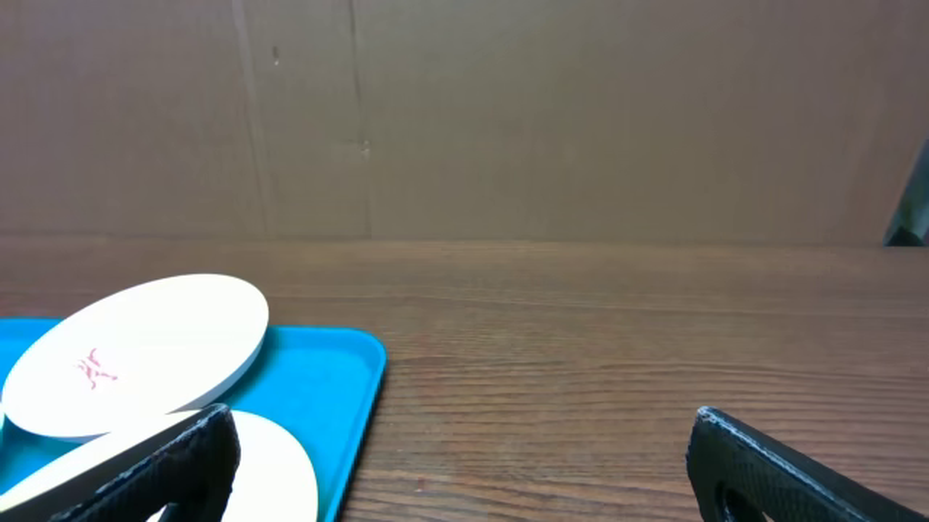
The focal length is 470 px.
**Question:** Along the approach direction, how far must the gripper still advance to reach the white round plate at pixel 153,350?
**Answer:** 25.8cm

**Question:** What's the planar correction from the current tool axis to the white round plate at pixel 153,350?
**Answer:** left 26.5cm, down 16.6cm

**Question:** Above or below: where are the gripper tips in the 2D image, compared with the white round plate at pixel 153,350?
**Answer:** below

